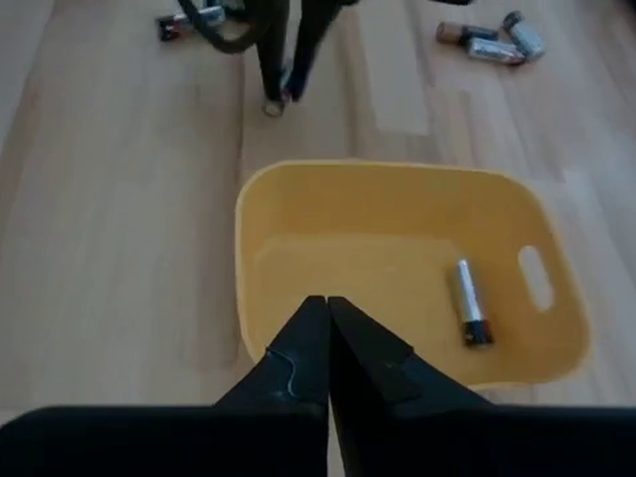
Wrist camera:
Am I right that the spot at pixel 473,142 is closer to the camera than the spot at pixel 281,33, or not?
no

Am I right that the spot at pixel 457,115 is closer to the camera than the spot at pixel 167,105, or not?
no

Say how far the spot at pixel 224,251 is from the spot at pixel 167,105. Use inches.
4.4

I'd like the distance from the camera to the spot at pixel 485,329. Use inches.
9.3

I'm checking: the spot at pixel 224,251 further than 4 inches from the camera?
yes

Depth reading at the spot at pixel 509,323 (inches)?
9.0

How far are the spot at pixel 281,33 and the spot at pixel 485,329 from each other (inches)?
8.1

